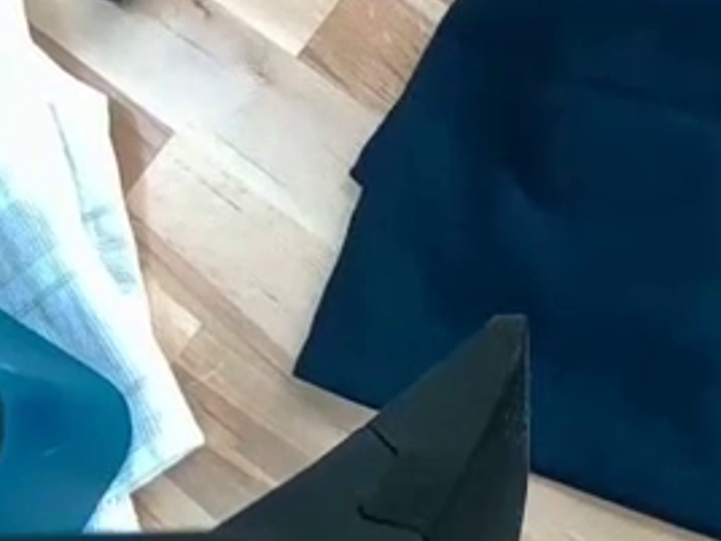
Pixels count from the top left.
true distance the spot at pixel [663, 469] to the spot at pixel [520, 152]	10.5 cm
Euclidean the spot at pixel [439, 278]–the spot at pixel [456, 523]	21.0 cm
excess range of the spot at pixel [213, 386] relative to the spot at pixel [456, 523]	23.4 cm
3D distance between the spot at pixel [273, 421] and the spot at pixel [100, 55]	14.3 cm
the spot at pixel [273, 421] z distance from camera	29.4 cm
the spot at pixel [520, 152] z distance from camera	26.7 cm
sensor-to-spot at pixel [439, 278] distance	27.7 cm
larger camera distance the spot at pixel [663, 469] or the spot at pixel [100, 55]	the spot at pixel [100, 55]
